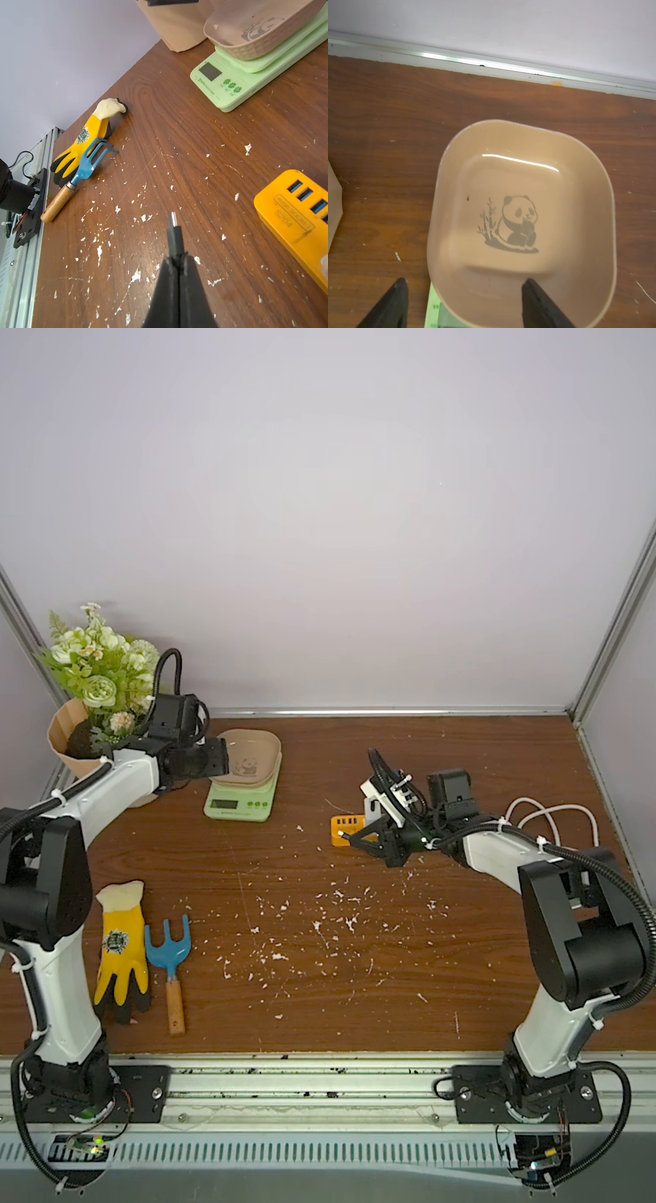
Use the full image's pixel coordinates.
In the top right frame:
Prompt: Which one is farther, camera-wise: the surface at (357, 236) or the surface at (651, 28)?
Response: surface at (651, 28)

Prompt: Give me the range from the camera to the tray at (521, 176). Give it in mm. Number only.
Response: 184

Prompt: Camera distance of the surface at (447, 87) (mm)? Number only.
Response: 245

Prompt: From where this photo was taken, how far away is the surface at (534, 96) (mm)? Number only.
Response: 280

Prompt: Looking at this photo, would you say the surface at (370, 189) is nearer to the camera than the surface at (491, 26)?
Response: yes

Prompt: Need depth of the surface at (402, 156) from the camera. Give it in mm. Number only.
Response: 197

Prompt: How much is the distance from the tray at (521, 176) to the surface at (447, 87) (mm)? Number only.
Response: 149

